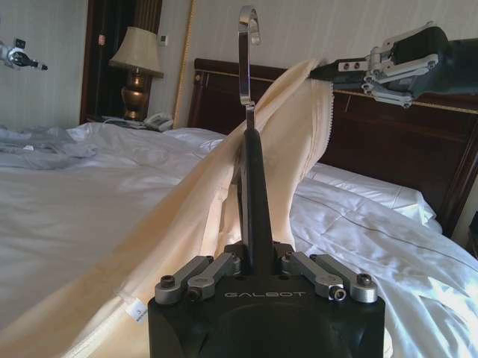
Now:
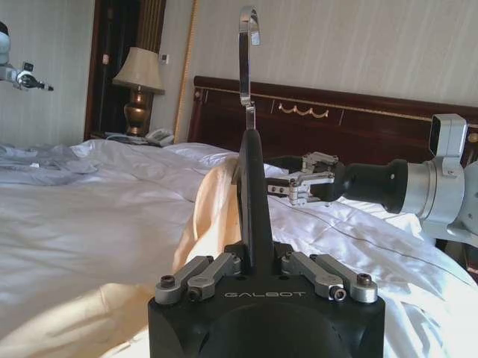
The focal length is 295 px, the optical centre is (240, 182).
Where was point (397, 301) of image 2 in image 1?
[417, 296]
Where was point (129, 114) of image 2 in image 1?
[127, 97]
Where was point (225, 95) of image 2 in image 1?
[227, 79]
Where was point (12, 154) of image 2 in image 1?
[4, 135]
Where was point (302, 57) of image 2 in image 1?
[308, 40]
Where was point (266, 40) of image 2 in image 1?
[270, 21]
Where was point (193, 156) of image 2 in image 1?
[194, 142]
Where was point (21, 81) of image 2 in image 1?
[12, 59]
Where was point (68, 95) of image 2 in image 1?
[63, 77]
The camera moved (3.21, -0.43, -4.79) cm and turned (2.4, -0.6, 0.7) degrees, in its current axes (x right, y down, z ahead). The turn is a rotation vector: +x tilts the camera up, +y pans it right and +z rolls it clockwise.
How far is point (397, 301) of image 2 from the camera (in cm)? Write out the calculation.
Same point in image 1: (417, 296)
Lens distortion: small
With the camera's turn undone = (417, 296) rotated by (-2.4, 0.6, -0.7) degrees = (426, 309)
Shift in x = 426 - 397 = 29 px
Pixels from centre = 426 - 240 = 186 px
Depth = (focal length · move right - pixels from centre · move ahead) / shift = (295 · 3.21 - 186 · (-4.79)) / 29 = (946.95 - (-890.94)) / 29 = 1837.89 / 29 = 63.4 cm
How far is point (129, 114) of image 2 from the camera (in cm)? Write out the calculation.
Same point in image 1: (127, 97)
Lens distortion: small
With the camera's turn undone = (127, 97) rotated by (-2.4, 0.6, -0.7) degrees = (131, 112)
Shift in x = 131 - 129 = 2 px, too small to triangulate
Depth ≈ 251.8 cm
